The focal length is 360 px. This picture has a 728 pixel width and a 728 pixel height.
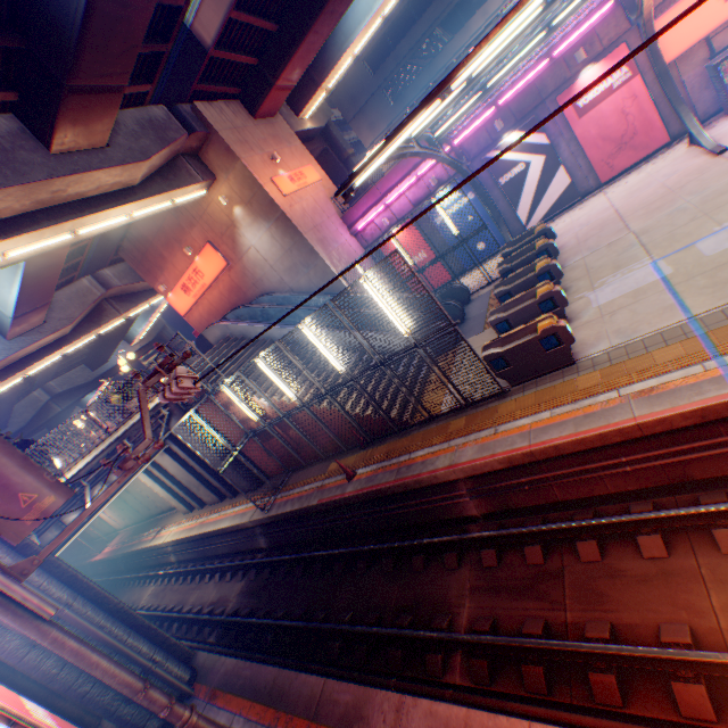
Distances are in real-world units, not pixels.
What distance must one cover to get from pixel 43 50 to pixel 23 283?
1096cm

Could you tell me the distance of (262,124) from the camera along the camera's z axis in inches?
795

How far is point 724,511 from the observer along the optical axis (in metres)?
5.63

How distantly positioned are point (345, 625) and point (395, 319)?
7593 millimetres

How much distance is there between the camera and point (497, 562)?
774 centimetres

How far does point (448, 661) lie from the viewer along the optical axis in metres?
6.88

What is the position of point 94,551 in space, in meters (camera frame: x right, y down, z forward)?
(-25.20, 17.53, 34.09)

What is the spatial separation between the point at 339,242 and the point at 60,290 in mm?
17992

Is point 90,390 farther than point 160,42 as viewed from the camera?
Yes

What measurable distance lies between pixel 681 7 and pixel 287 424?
21.0 metres

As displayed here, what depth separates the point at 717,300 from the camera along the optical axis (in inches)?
295

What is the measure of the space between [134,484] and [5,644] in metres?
19.4

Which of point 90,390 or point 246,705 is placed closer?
point 246,705

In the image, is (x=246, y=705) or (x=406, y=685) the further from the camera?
(x=246, y=705)

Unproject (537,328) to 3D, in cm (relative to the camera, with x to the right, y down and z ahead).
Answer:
(419, -87, 880)

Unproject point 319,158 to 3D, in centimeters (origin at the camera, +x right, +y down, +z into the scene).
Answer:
(-363, -1657, 2938)

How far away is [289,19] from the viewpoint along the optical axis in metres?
16.8

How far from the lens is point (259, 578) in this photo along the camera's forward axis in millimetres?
13578

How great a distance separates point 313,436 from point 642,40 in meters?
18.7

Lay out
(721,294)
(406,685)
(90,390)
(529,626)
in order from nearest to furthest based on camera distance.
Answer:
(529,626) → (406,685) → (721,294) → (90,390)

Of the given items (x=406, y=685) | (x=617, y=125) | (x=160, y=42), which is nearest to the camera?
(x=406, y=685)

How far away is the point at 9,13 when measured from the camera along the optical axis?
9.32 metres

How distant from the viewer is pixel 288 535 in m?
14.1
